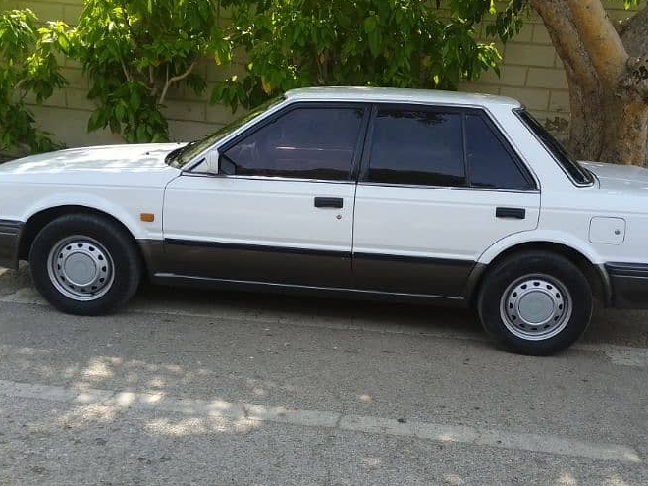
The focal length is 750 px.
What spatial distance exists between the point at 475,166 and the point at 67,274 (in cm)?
285

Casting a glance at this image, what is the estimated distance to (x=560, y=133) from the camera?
31.1 ft

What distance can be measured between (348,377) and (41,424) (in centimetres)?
170

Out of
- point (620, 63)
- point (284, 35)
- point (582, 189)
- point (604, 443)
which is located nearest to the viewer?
point (604, 443)

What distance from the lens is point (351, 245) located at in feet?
16.0

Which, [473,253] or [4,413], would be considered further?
[473,253]

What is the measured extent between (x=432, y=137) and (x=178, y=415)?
2.39 meters

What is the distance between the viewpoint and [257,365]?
15.0 feet

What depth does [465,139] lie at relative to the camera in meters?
4.87

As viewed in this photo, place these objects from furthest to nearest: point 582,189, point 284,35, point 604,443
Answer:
point 284,35
point 582,189
point 604,443

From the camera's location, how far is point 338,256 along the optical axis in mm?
4918

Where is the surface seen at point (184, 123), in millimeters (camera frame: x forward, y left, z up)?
(10198, 1893, 1623)

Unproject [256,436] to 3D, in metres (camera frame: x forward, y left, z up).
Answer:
(3.71, 0.33, -0.96)

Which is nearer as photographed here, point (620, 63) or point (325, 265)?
point (325, 265)

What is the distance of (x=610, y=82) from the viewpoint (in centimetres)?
642

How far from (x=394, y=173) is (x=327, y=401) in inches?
62.1

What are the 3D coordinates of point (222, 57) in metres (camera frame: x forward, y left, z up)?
(8.68, 1.17, 2.14)

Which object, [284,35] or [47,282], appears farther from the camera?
[284,35]

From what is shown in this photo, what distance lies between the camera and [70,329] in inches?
198

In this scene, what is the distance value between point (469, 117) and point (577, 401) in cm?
192

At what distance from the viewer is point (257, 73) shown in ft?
27.7

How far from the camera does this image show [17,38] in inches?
347

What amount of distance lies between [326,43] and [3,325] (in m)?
4.82
